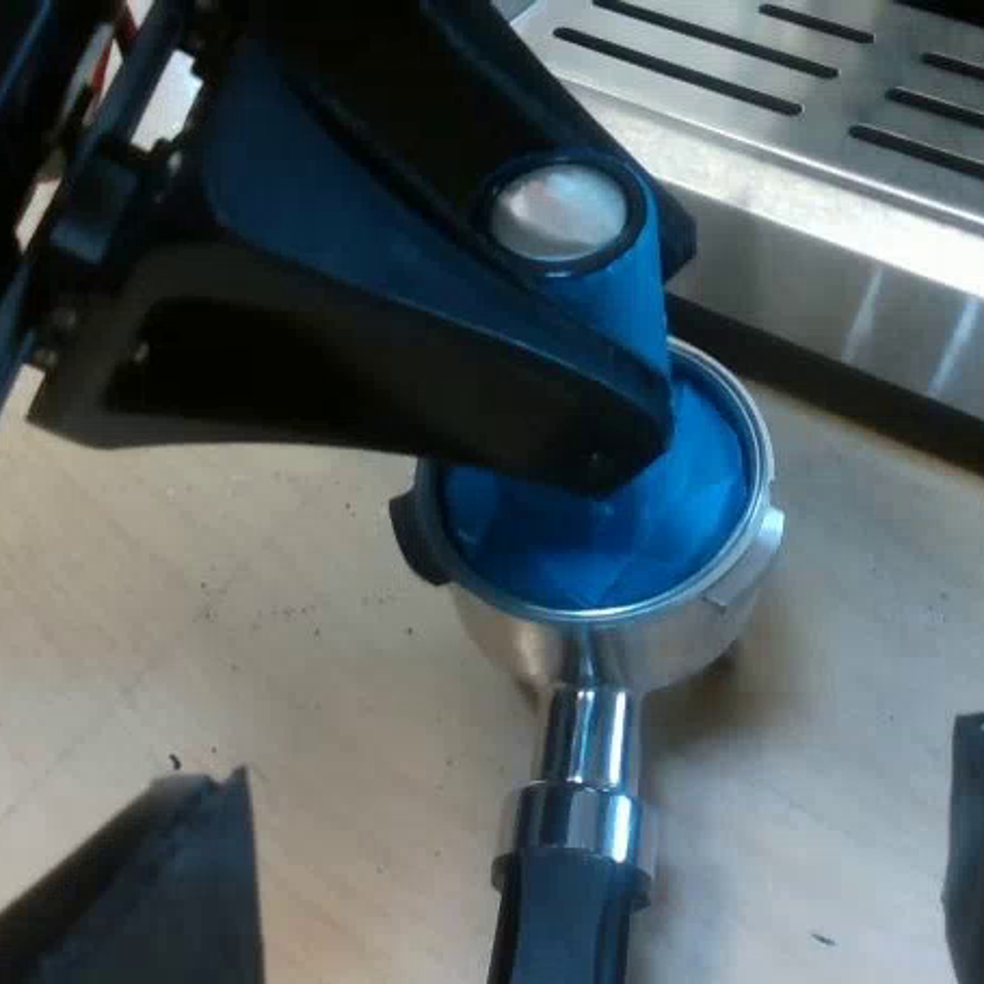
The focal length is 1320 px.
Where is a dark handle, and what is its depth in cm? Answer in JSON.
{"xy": [556, 978], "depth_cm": 20.0}
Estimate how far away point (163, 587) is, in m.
0.295
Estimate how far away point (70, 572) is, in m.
0.301
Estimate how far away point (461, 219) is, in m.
0.166
